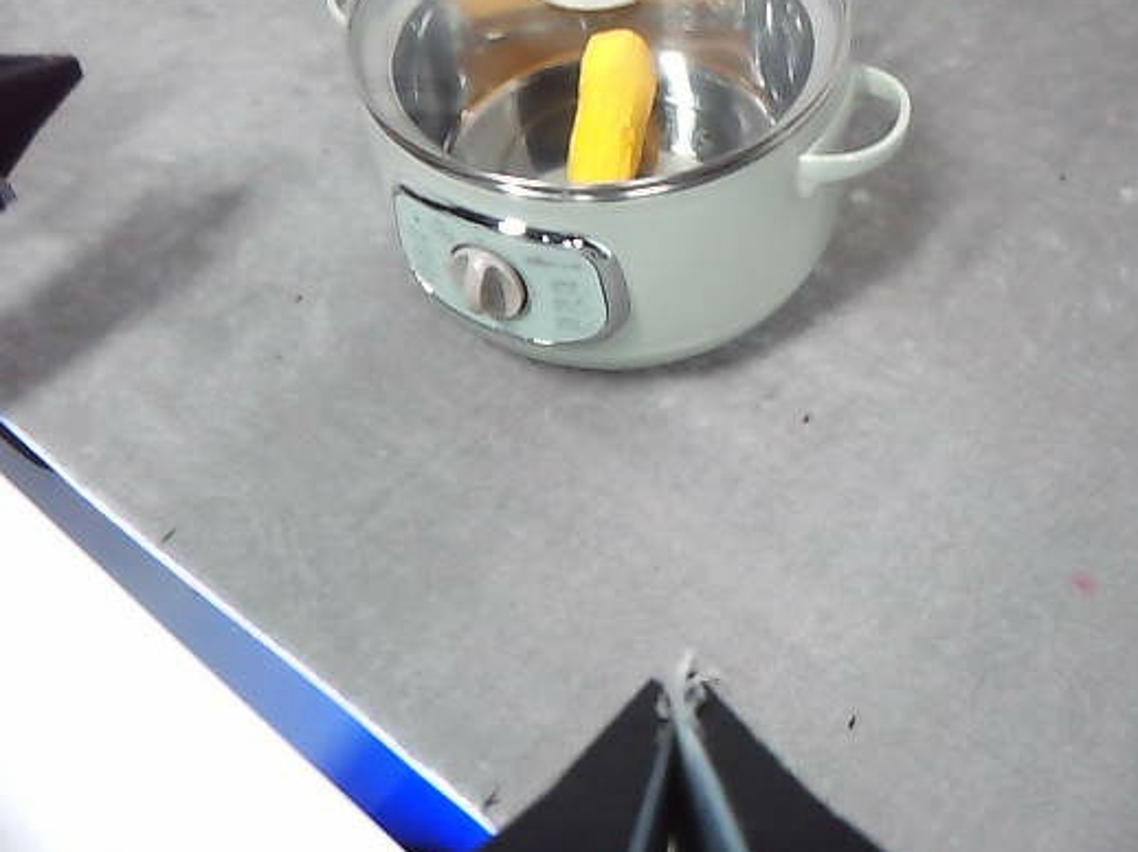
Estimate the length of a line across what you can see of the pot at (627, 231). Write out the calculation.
Actual span ≈ 22.5 cm
Edges: (385, 178), (853, 178)
Span in pixels = 853 − 385 = 468 px
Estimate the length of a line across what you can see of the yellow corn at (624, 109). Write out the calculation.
Actual span ≈ 4.2 cm
Edges: (579, 103), (653, 114)
Span in pixels = √((653 − 579)² + (114 − 103)²) = 75 px
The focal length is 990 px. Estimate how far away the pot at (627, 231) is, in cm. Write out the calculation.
Depth = focal length × actual span ÷ span in pixels = 990 × 22.5 ÷ 468 = 47.6 cm
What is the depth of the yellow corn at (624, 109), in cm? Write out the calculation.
Depth = focal length × actual span ÷ span in pixels = 990 × 4.2 ÷ 75 = 55.4 cm
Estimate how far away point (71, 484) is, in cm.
51.0
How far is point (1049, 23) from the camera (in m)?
0.67
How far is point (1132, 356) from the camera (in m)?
0.54
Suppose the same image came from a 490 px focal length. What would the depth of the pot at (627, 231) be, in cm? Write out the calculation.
Depth = focal length × actual span ÷ span in pixels = 490 × 22.5 ÷ 468 = 23.6 cm
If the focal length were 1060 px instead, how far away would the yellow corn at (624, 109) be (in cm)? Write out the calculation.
Depth = focal length × actual span ÷ span in pixels = 1060 × 4.2 ÷ 75 = 59.4 cm
